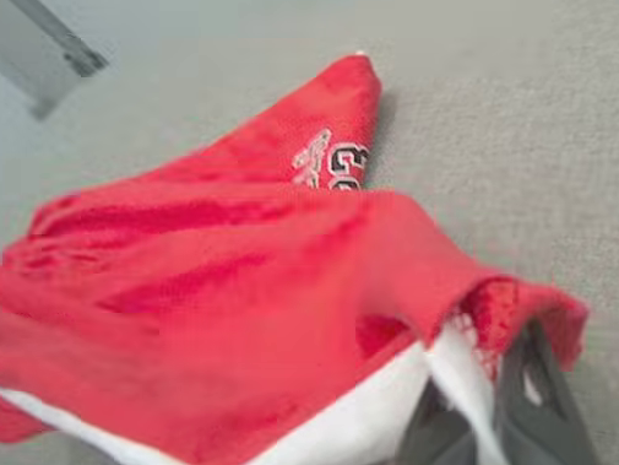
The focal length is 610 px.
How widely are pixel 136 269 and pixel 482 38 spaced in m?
0.212

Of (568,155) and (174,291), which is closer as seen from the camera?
(568,155)

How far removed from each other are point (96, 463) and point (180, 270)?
0.113m

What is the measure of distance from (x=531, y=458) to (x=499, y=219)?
0.606ft

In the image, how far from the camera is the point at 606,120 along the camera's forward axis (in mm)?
238

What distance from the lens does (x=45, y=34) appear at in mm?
1267

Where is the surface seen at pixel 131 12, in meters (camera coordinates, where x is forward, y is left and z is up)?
(1.150, 0.288, 0.367)

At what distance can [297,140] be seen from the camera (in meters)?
0.329

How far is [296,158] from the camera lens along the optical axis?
32.6cm

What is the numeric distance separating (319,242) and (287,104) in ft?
0.372

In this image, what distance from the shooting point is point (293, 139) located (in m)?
0.332

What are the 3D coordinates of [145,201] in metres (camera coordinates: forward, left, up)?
(0.334, 0.079, 0.014)

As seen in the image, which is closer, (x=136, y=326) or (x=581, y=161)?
(x=581, y=161)

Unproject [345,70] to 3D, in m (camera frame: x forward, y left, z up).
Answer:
(0.319, -0.019, 0.082)

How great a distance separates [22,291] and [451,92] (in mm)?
212

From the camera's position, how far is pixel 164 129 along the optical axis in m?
0.485

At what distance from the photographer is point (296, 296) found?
254mm

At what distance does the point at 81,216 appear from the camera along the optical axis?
14.18 inches

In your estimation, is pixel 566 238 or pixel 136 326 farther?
pixel 136 326

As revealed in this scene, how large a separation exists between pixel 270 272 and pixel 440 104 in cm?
12.6

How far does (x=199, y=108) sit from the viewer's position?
0.472 m
